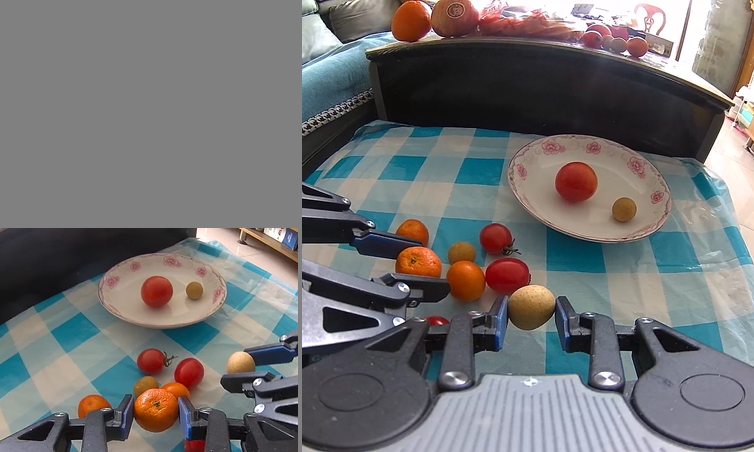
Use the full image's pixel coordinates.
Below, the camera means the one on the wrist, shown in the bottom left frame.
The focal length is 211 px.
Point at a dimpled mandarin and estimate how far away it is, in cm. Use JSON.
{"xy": [155, 409], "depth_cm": 13.0}
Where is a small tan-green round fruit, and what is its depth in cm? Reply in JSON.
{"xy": [194, 291], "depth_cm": 27.6}
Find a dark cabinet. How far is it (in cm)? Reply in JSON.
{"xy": [59, 245], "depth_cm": 27.4}
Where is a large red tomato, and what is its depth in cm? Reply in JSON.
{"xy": [157, 291], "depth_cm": 25.7}
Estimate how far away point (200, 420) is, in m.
0.102
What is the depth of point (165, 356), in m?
0.221
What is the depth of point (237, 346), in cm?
24.6
